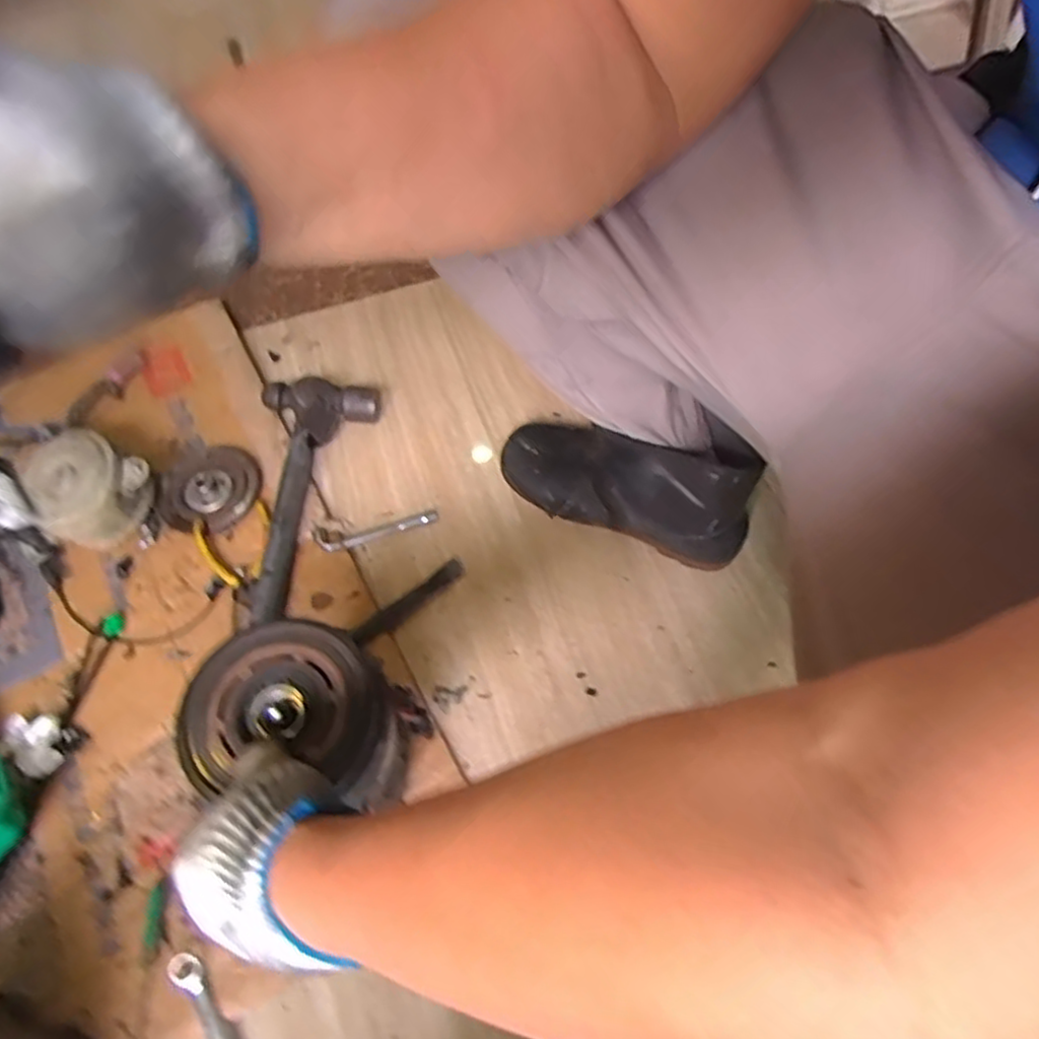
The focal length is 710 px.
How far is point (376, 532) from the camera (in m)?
0.678
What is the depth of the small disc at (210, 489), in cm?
70.3
